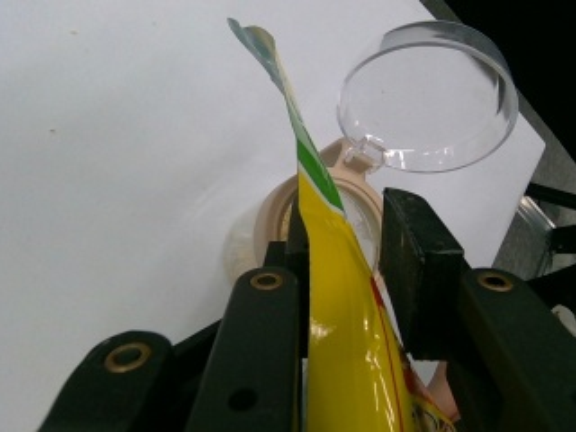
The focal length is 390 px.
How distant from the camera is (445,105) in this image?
18.0 cm

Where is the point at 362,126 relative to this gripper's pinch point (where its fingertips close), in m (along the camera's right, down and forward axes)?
(0.021, -0.048, 0.090)

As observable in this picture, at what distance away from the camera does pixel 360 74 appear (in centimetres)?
17.1

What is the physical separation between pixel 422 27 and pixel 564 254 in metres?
1.62

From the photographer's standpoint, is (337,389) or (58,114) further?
(58,114)

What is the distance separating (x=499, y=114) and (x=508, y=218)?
0.26 metres

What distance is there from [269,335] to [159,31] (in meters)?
0.29

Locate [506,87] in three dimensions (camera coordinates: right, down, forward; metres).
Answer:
(0.089, -0.052, 0.152)

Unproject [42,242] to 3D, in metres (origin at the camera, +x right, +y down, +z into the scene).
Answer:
(-0.144, 0.015, 0.239)

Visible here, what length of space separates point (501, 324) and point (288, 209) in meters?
0.14

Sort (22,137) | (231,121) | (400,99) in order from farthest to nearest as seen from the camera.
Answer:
(231,121) > (22,137) > (400,99)

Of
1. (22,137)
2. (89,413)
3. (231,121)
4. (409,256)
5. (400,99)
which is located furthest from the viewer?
(231,121)

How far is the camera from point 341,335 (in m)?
0.08

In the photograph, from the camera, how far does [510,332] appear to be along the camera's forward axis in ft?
0.19

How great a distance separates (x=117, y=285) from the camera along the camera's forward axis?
0.818 feet

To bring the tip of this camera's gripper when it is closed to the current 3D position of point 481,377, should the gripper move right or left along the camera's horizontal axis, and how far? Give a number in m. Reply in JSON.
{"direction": "right", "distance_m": 0.017}

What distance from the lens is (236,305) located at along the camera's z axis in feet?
0.23

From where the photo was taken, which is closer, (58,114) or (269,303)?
(269,303)

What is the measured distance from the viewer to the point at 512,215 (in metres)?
0.39

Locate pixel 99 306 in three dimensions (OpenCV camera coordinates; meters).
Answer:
(-0.113, 0.055, 0.244)

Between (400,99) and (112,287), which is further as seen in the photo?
(112,287)

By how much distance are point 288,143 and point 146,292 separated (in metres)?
0.15

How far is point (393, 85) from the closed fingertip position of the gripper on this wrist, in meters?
0.10

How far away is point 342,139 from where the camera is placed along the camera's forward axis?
0.24m

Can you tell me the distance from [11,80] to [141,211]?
0.358 ft

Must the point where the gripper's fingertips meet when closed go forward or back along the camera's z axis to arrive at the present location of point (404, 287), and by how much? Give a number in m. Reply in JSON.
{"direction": "back", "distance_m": 0.025}

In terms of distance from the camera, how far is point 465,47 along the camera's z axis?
0.14 meters
